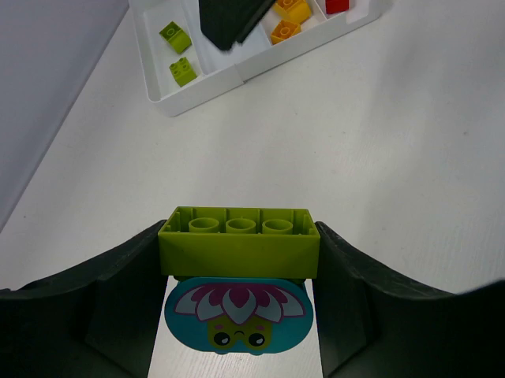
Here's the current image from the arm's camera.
Which would a lidar pulse from the camera bounce back from later: the lime green brick at (181, 70) or the lime green lego at (206, 242)?
the lime green brick
For a loop over y counting up from 0 in top-left-origin pixel coordinates, which is reached first, the lime green brick at (181, 70) or the lime green lego at (206, 242)?
the lime green brick
If you spun the picture half a turn, which of the lime green lego at (206, 242) or the lime green brick at (181, 70) would sit higher in the frame?
the lime green lego
